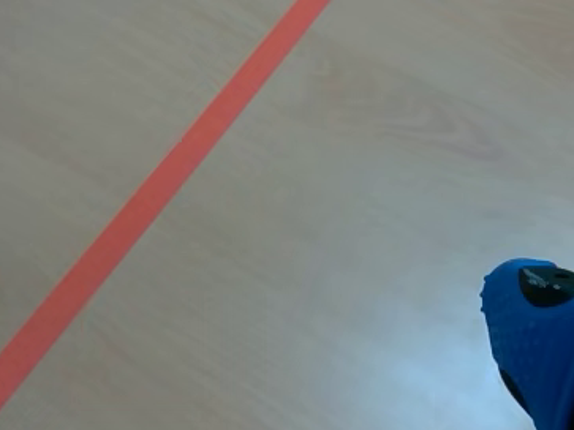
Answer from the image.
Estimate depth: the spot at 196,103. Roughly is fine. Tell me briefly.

Roughly 40 centimeters.

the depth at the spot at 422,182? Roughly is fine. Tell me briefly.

Approximately 37 centimeters.

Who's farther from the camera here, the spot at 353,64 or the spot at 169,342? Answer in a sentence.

The more distant is the spot at 353,64.

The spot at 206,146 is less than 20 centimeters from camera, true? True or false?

False

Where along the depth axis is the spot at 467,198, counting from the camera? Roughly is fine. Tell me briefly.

Depth: 37 centimeters.

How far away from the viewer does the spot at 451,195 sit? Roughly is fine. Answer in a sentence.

I'd say 37 centimeters.

